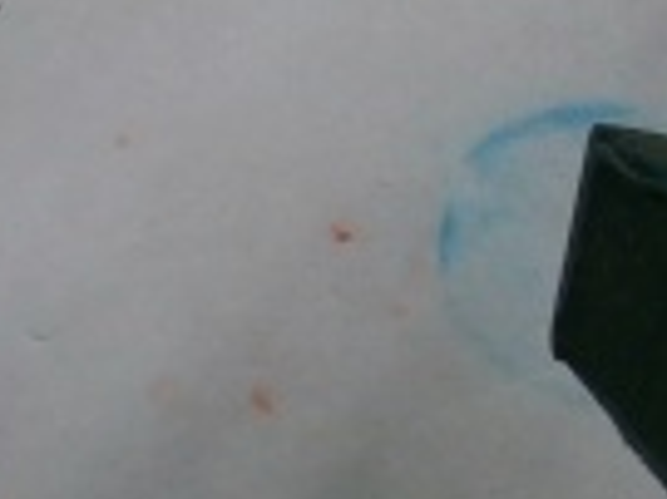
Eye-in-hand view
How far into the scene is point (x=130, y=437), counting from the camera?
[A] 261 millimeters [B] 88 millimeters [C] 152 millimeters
[C]
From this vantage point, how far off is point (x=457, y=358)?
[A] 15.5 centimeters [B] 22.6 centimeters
[A]
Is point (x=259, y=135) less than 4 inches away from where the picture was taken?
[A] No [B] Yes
[A]
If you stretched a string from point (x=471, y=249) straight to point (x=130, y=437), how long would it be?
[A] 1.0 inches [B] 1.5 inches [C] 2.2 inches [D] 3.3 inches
[C]
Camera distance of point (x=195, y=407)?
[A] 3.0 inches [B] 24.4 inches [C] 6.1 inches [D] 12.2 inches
[C]
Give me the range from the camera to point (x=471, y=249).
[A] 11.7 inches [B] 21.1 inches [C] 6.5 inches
[C]
